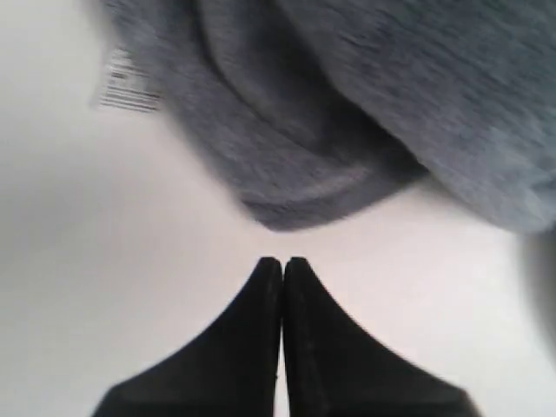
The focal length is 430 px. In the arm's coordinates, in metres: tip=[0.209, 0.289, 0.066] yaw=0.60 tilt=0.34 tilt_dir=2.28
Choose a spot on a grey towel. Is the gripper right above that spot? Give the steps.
Grey towel: at (287, 89)
Spot straight below the gripper: (283, 262)
Offset right in the picture ≈ -0.001 m
Offset up in the picture ≈ 0.072 m
Picture right, in the arm's axes = (cos(yaw), sin(yaw)) = (cos(0.60), sin(0.60)) = (0.825, 0.565)
Picture up, in the arm's axes = (-sin(yaw), cos(yaw)) = (-0.565, 0.825)
Move = offset right · picture right + offset up · picture up = -0.001 · (0.825, 0.565) + 0.072 · (-0.565, 0.825) = (-0.042, 0.059) m
New position = tip + move = (0.209, 0.289) + (-0.042, 0.059) = (0.167, 0.348) m
Length of the move = √((-0.042)² + 0.059²) = 0.072 m
Lined up (within 0.02 m)? 0.072 ≥ 0.02, so no
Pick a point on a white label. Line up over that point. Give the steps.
White label: at (128, 89)
Spot straight below the gripper: (283, 262)
Offset right in the picture ≈ -0.074 m
Offset up in the picture ≈ 0.079 m
Picture right, in the arm's axes = (cos(yaw), sin(yaw)) = (cos(0.60), sin(0.60)) = (0.825, 0.565)
Picture up, in the arm's axes = (-sin(yaw), cos(yaw)) = (-0.565, 0.825)
Move = offset right · picture right + offset up · picture up = -0.074 · (0.825, 0.565) + 0.079 · (-0.565, 0.825) = (-0.106, 0.023) m
New position = tip + move = (0.209, 0.289) + (-0.106, 0.023) = (0.103, 0.312) m
Length of the move = √((-0.106)² + 0.023²) = 0.108 m
Lined up before the move (within 0.02 m)? 0.108 ≥ 0.02, so no
